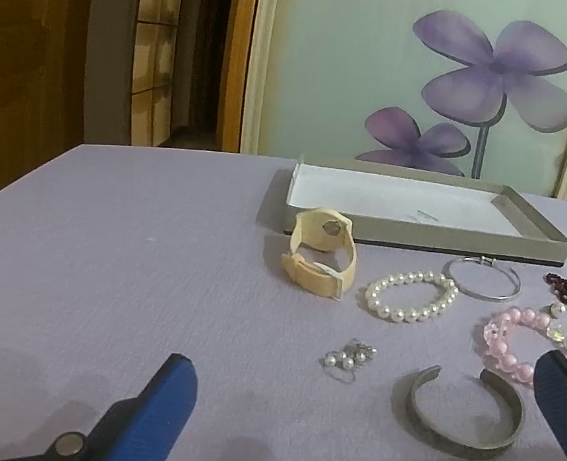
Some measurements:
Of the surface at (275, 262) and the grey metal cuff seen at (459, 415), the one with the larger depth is the surface at (275, 262).
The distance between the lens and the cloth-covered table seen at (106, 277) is 28.3cm.
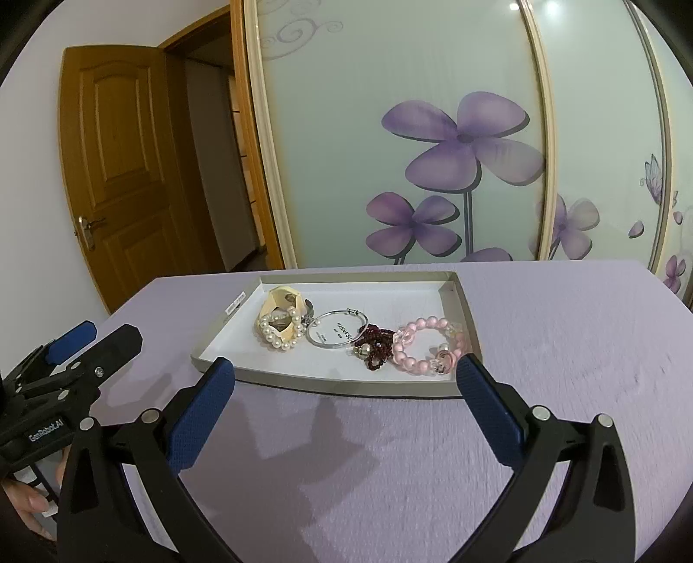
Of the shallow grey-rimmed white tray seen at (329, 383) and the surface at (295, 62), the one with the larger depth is the surface at (295, 62).
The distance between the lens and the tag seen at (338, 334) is 30.3cm.
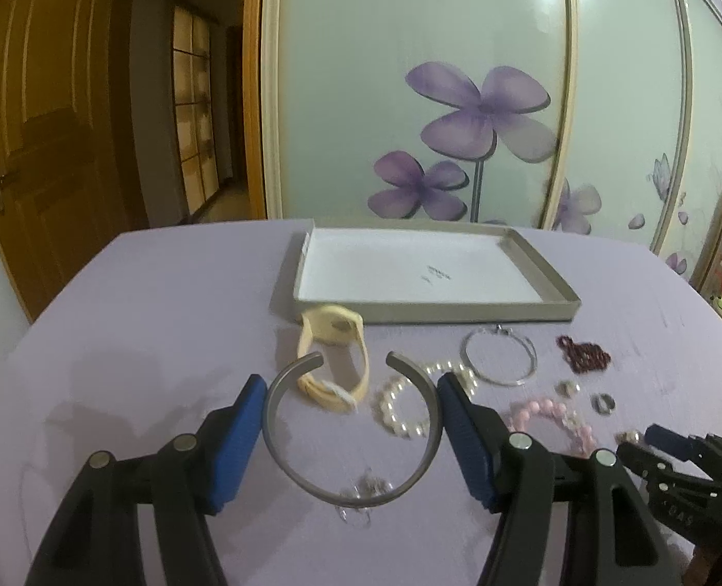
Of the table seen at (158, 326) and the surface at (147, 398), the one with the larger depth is the table seen at (158, 326).
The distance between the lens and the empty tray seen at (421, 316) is 27.5cm.
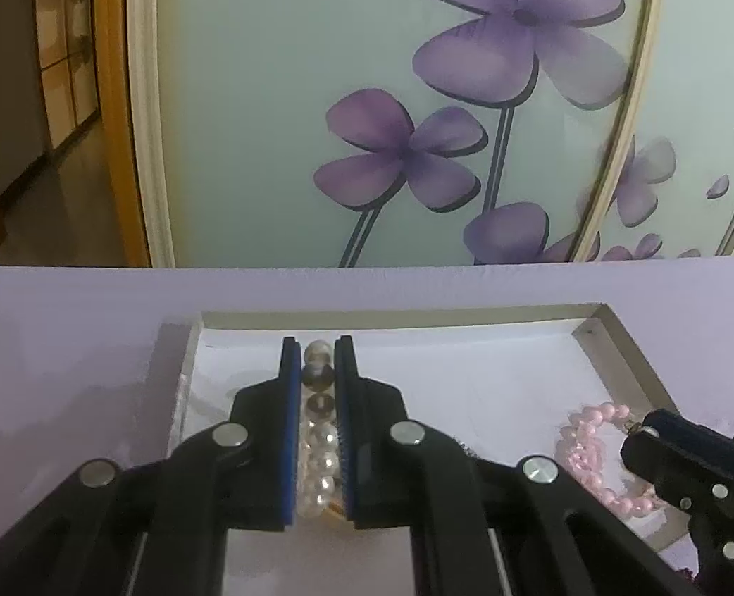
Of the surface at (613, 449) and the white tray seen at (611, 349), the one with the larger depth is the white tray seen at (611, 349).
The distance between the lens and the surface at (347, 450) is 8.1cm.
